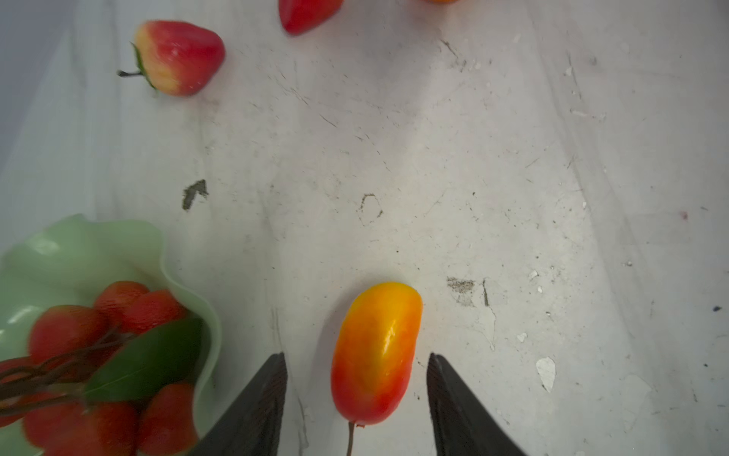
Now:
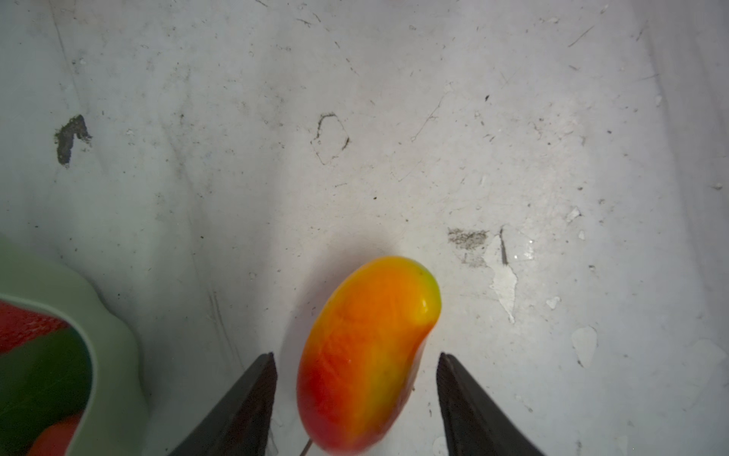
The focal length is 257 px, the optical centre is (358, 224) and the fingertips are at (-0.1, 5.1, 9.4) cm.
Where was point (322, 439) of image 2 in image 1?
[346, 411]
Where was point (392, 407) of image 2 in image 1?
[393, 391]
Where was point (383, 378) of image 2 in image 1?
[386, 367]
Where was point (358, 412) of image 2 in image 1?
[369, 391]
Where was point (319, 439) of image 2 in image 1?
[345, 411]
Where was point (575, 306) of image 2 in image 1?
[537, 341]
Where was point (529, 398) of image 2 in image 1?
[506, 413]
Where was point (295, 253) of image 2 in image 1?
[338, 285]
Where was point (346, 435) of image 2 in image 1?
[362, 408]
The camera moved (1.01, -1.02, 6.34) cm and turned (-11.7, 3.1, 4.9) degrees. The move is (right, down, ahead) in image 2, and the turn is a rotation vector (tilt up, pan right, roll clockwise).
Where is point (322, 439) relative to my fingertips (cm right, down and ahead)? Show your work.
In image 1: (346, 411)
Lens distortion: small
With the camera's turn undone = (346, 411) rotated by (11.7, -3.1, -4.9) degrees = (346, 341)
Shift in y = 341 − 439 = -98 px
Pixels from centre = 341 − 224 = 117 px
Depth = (focal length × move down − pixels from centre × move ahead) ÷ shift = (257 × (-1.02) − 117 × 6.34) ÷ (-98) = (-262.14 − 741.78) ÷ (-98) = -1003.92 ÷ (-98) = 10.2 cm
Right of the camera ≈ -1.4 cm
Down from the camera ≈ 8.0 cm
Offset = (right, down, depth) − fingertips = (-1.4, 8.0, 10.2) − (-0.1, 5.1, 9.4) = (-1.3, 2.9, 0.8) cm
Between the fingers? no
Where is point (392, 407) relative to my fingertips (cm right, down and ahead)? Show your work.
In image 1: (393, 391)
Lens distortion: small
With the camera's turn undone = (393, 391) rotated by (11.7, -3.1, -4.9) degrees = (387, 321)
Shift in y = 321 − 407 = -86 px
Pixels from centre = 321 − 224 = 97 px
Depth = (focal length × move down − pixels from centre × move ahead) ÷ shift = (257 × (-1.02) − 97 × 6.34) ÷ (-86) = (-262.14 − 614.98) ÷ (-86) = -877.12 ÷ (-86) = 10.2 cm
Right of the camera ≈ 1.4 cm
Down from the camera ≈ 6.8 cm
Offset = (right, down, depth) − fingertips = (1.4, 6.8, 10.2) − (-0.1, 5.1, 9.4) = (1.5, 1.7, 0.8) cm
Between the fingers? no
